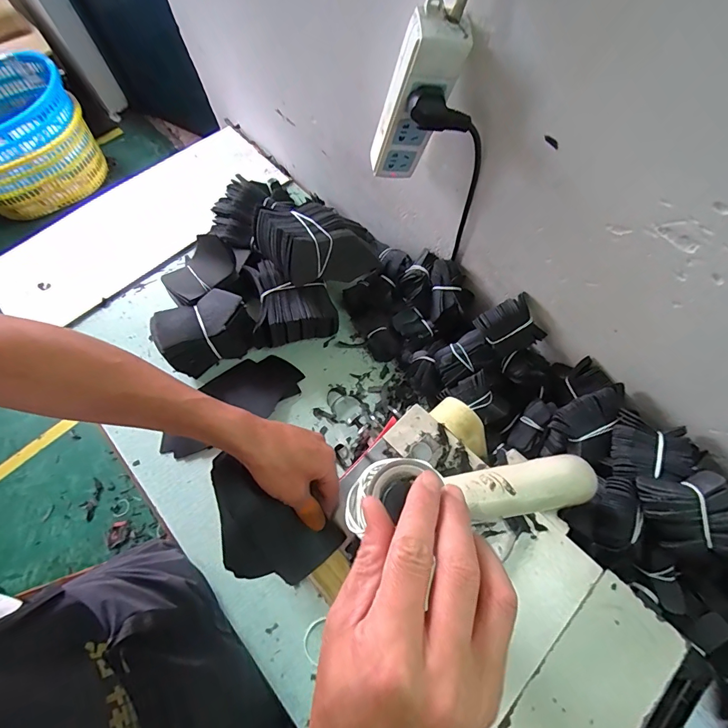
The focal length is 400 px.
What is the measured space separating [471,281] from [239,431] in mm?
405

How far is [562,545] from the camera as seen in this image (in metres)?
0.405

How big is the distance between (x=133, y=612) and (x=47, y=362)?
0.253 m

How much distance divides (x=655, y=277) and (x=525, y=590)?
12.67 inches

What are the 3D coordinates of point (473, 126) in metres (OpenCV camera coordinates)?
(0.106, -0.229, 0.383)

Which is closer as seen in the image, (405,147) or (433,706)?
(433,706)

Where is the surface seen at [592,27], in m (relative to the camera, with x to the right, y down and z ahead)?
(0.171, -0.252, 0.296)

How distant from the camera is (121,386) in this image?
1.023 feet

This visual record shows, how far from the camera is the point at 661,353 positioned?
0.416 metres

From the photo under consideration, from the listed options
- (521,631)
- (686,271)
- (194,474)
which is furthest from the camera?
(194,474)

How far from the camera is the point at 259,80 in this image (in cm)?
69.8

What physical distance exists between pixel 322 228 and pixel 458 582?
49.2 centimetres

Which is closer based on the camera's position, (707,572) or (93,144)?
(707,572)

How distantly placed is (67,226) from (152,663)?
31.03 inches

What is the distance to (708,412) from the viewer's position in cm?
41.7

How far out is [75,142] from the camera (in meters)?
1.437

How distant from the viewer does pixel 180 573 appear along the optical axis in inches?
18.58

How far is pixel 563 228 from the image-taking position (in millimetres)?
410

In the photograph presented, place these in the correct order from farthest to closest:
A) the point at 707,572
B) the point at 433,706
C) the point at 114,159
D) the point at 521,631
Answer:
the point at 114,159 > the point at 707,572 > the point at 521,631 > the point at 433,706

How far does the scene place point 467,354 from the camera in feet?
1.769

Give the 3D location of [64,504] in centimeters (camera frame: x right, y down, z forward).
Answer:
(-92.3, 43.2, 122.0)

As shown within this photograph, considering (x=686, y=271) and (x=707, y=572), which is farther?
(x=707, y=572)

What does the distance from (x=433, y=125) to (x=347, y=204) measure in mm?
345
